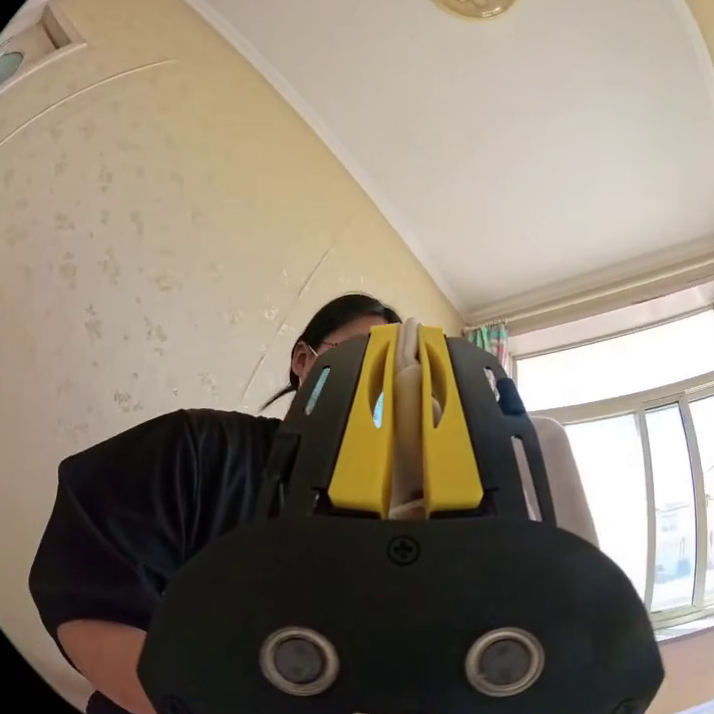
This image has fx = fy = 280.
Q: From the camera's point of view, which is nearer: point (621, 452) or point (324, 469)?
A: Point (324, 469).
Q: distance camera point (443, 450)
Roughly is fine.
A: Approximately 68 mm.
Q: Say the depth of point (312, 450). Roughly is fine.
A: Approximately 73 mm.
